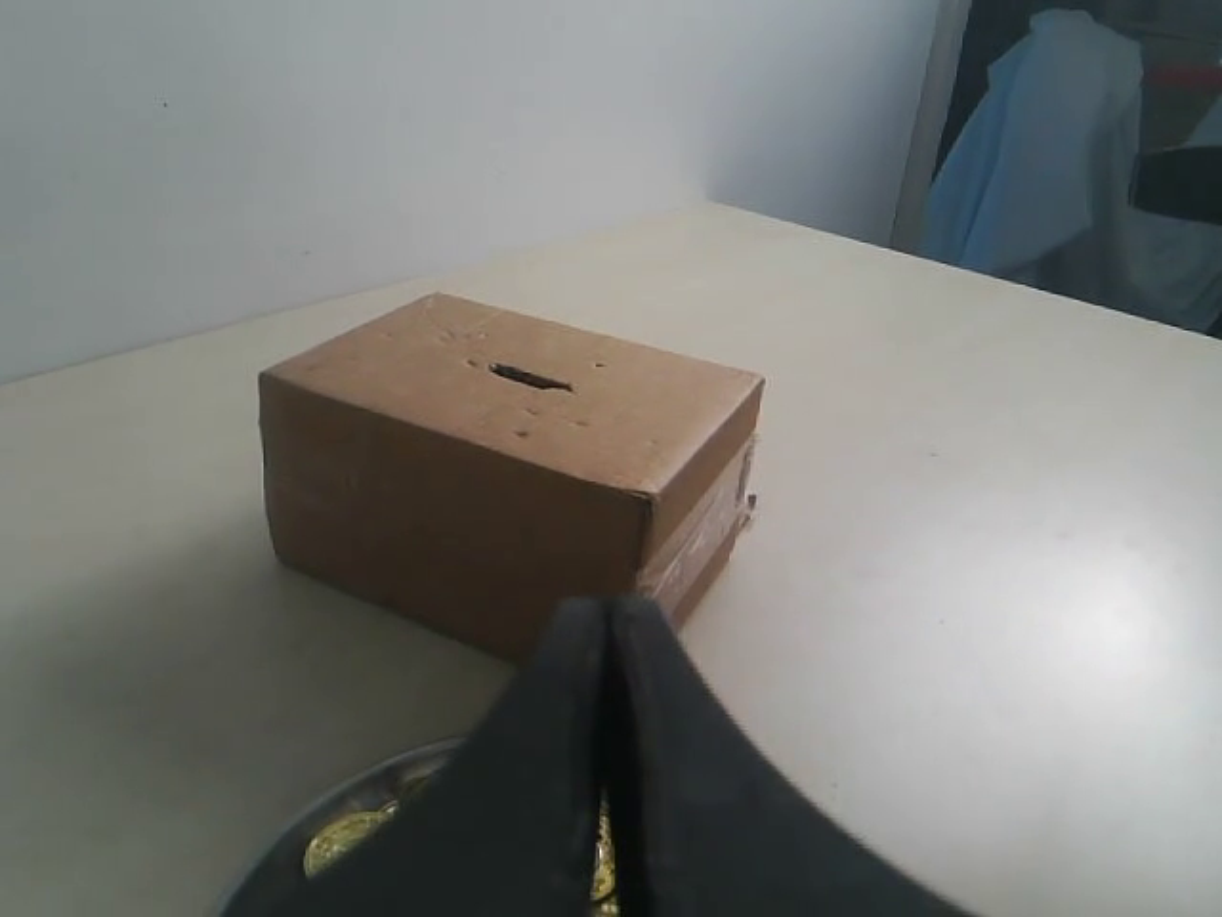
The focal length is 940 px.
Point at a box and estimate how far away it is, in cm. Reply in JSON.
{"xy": [478, 467], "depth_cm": 37.3}
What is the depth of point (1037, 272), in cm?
191.0
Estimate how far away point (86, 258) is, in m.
0.619
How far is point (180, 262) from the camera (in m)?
0.665
